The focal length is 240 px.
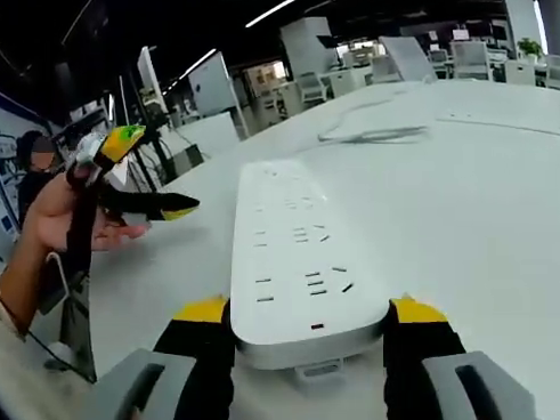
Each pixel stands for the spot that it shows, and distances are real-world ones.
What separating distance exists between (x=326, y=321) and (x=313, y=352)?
0.015m

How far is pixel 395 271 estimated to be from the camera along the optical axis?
139 mm

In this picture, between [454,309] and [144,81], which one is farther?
[144,81]

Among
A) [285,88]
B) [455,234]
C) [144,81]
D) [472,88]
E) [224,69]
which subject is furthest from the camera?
[285,88]

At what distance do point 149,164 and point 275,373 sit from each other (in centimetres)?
172.6

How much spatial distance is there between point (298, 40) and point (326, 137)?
576.5 centimetres

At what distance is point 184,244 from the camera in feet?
0.844

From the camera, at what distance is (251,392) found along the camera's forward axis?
0.102 metres

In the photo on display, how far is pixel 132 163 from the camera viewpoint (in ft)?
4.810

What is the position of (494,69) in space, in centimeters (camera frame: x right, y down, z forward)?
(238.7, -158.0, 152.9)

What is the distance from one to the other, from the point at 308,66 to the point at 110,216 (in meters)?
5.941

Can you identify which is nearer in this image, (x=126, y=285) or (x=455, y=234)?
(x=455, y=234)

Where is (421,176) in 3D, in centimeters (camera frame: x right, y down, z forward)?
(14.6, -3.4, 21.7)

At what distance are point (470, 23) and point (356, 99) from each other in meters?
5.697

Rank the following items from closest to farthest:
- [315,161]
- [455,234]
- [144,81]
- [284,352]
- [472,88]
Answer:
1. [284,352]
2. [455,234]
3. [315,161]
4. [472,88]
5. [144,81]

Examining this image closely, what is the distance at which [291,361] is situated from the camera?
87mm

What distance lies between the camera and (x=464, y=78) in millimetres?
1753

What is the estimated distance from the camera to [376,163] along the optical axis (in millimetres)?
272

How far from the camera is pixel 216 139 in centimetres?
193.1

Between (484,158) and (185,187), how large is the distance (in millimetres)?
479

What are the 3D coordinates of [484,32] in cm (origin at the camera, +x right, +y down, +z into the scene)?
(429.7, -382.2, 262.8)

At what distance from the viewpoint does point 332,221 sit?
0.509 ft

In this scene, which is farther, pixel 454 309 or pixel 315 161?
pixel 315 161
